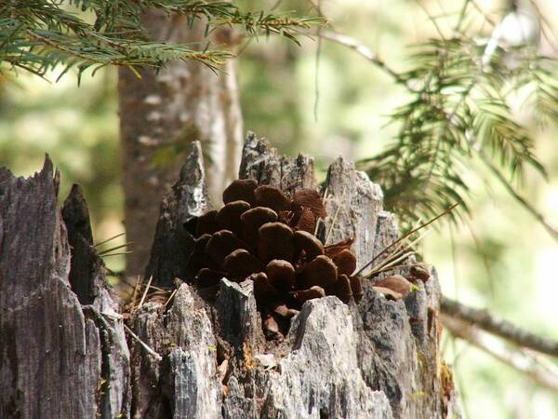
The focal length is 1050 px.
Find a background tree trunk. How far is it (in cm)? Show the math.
Location: (174, 128)
Edge pixels: (135, 275), (202, 23)
Size in pixels = sqrt((202 - 135)**2 + (275 - 23)**2) = 261 px
Real size ~ 55.0 cm
Distance = focal length * real size / size in pixels = 1050 * 55.0 / 261 = 221.3 cm
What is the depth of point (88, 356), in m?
1.347
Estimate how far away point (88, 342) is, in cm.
134.8
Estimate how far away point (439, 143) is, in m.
1.819
